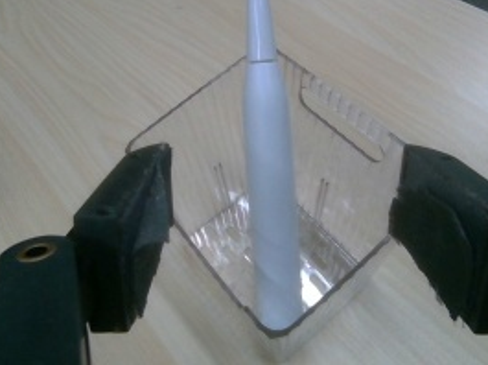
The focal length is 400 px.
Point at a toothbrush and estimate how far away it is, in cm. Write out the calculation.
Location: (266, 109)
Edge pixels: (243, 127), (289, 124)
Size in the image = √((289 − 243)² + (127 − 124)²) = 46 px
Real size ≈ 2.2 cm
Depth = focal length × real size ÷ size in the image = 400 × 2.2 ÷ 46 = 19.1 cm
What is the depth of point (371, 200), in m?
0.20
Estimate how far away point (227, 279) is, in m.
0.25
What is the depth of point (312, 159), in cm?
22.9
